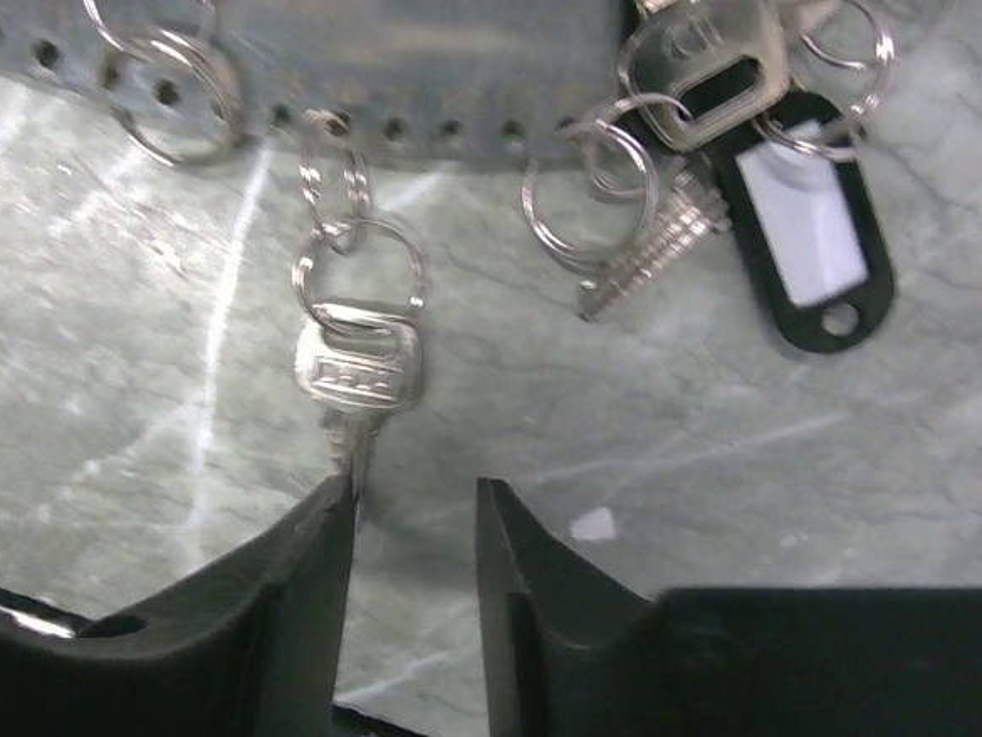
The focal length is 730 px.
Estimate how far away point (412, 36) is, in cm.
12.0
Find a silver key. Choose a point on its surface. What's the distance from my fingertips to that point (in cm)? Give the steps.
Where the fingertips would meet: at (416, 491), depth ≈ 14.9 cm
Silver key: at (705, 49), depth ≈ 12.2 cm
Ahead = object depth − fingertip depth = 12.2 − 14.9 = -2.7 cm
Right of the fingertips ≈ 5.0 cm
Down from the fingertips ≈ -7.8 cm
Distance = √(ahead² + right² + down²) = √((-2.7)² + 5.0² + (-7.8)²) = 9.7 cm
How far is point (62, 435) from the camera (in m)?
0.15
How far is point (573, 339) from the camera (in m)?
0.14
